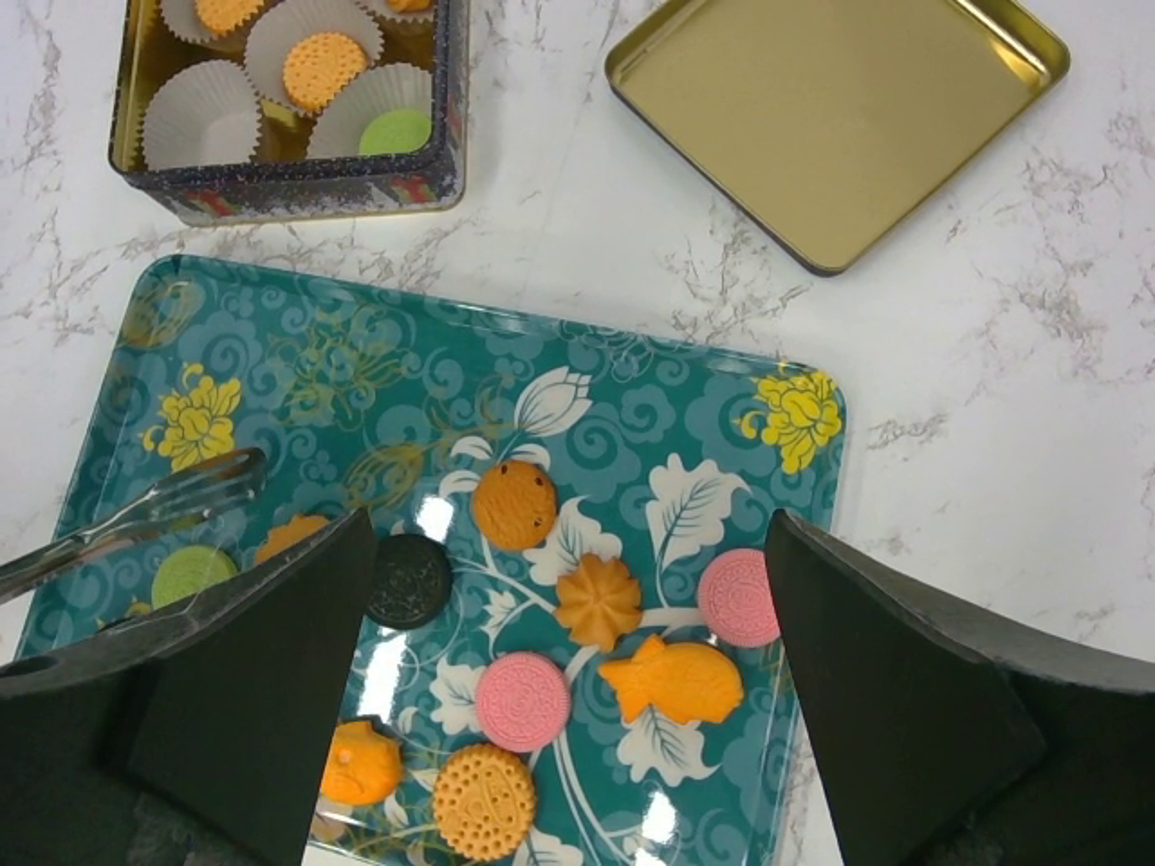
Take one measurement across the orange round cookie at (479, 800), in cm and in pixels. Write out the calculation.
Physical span ≈ 4.6 cm
Endpoints: (436, 786), (532, 818)
Apparent span = √((532 - 436)² + (818 - 786)²) = 101 px
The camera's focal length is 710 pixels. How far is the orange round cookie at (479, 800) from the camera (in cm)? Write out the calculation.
Depth = focal length × physical span / apparent span = 710 × 4.6 / 101 = 32.3 cm
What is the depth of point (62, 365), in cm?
39.3
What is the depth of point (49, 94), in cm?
42.6
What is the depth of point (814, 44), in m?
0.38
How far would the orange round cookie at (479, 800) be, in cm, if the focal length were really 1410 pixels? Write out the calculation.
Depth = focal length × physical span / apparent span = 1410 × 4.6 / 101 = 64.2 cm
